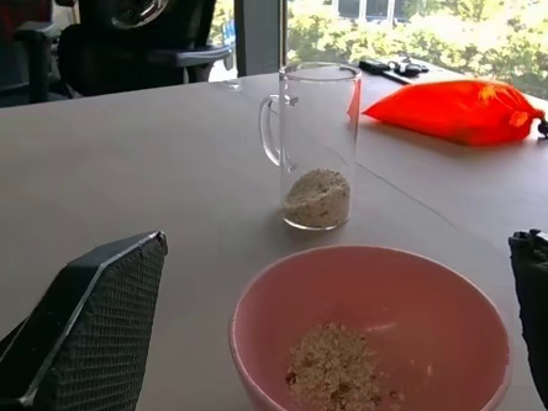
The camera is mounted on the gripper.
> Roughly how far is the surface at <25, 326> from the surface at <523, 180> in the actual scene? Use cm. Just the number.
51.8
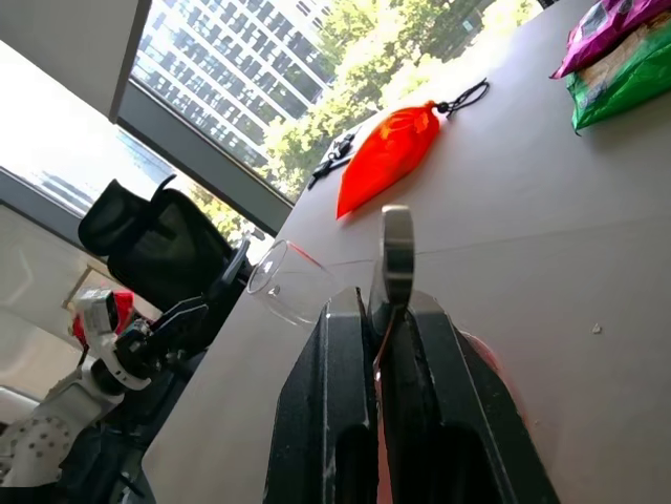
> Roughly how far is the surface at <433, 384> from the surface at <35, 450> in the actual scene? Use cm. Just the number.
52.0
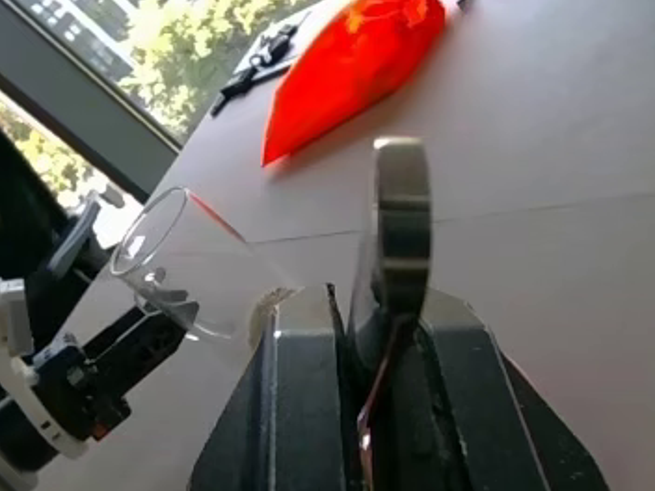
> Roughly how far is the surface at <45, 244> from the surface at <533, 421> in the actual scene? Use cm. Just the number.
110.1
